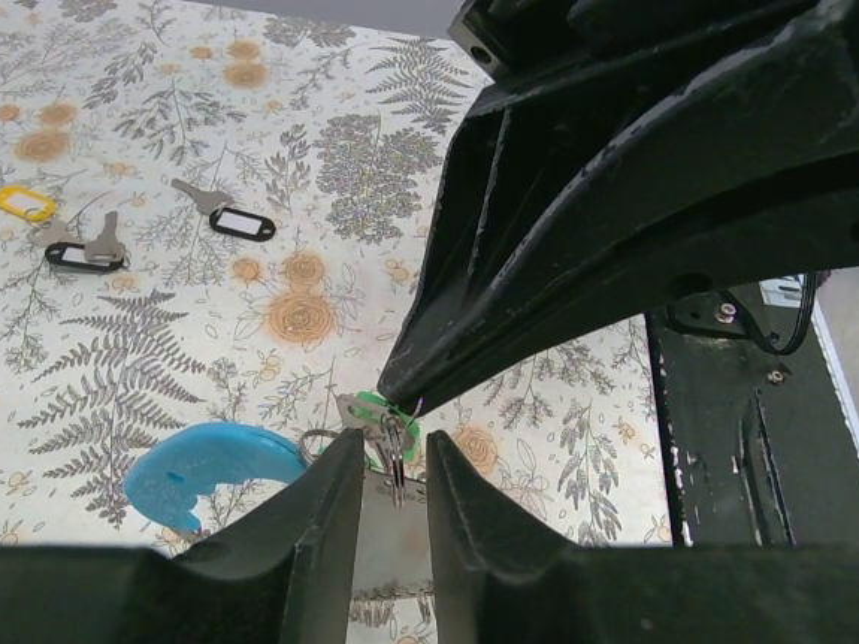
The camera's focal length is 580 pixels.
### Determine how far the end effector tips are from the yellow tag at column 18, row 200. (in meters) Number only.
0.400

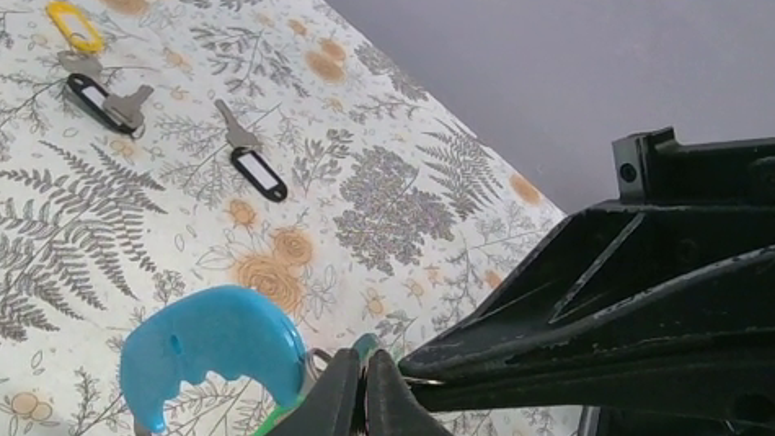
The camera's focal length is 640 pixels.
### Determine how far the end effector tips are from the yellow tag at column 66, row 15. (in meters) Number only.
0.394

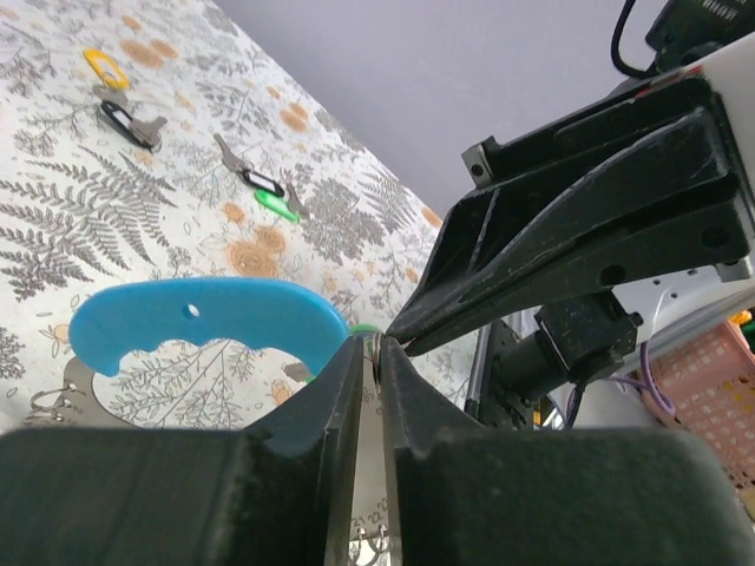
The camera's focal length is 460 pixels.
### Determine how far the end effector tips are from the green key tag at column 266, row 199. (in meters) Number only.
0.321

